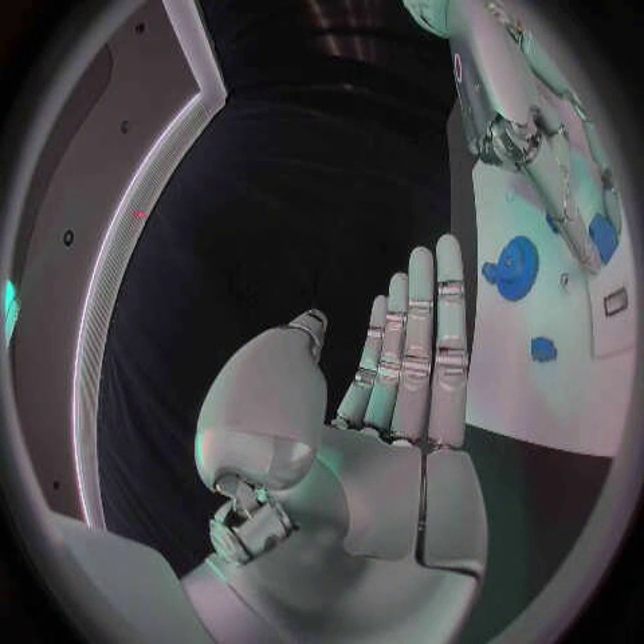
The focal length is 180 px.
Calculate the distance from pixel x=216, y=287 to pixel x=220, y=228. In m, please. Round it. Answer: 0.25 metres
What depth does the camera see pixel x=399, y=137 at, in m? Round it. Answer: 0.77 metres
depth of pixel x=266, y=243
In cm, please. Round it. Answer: 74 centimetres
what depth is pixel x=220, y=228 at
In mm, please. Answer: 769 millimetres
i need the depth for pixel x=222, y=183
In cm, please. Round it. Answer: 81 centimetres
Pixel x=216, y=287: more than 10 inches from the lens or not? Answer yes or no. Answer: yes
